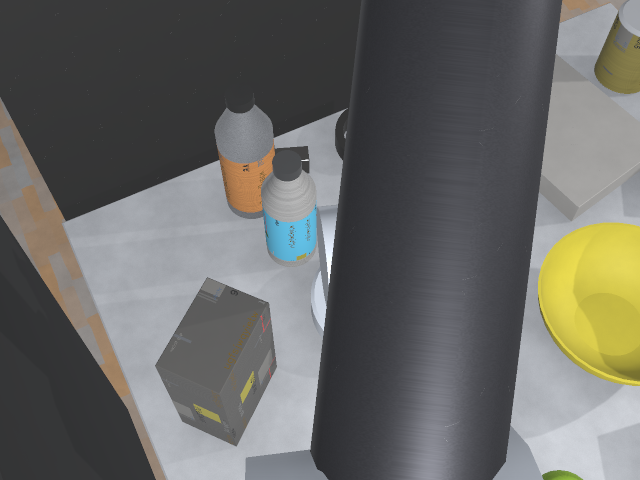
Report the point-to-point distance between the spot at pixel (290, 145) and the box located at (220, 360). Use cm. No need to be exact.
40
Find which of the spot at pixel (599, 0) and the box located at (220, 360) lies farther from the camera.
spot at pixel (599, 0)
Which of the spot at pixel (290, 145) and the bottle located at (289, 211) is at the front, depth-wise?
bottle located at (289, 211)
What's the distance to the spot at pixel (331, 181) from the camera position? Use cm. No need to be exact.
99
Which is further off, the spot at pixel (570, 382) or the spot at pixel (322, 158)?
spot at pixel (322, 158)
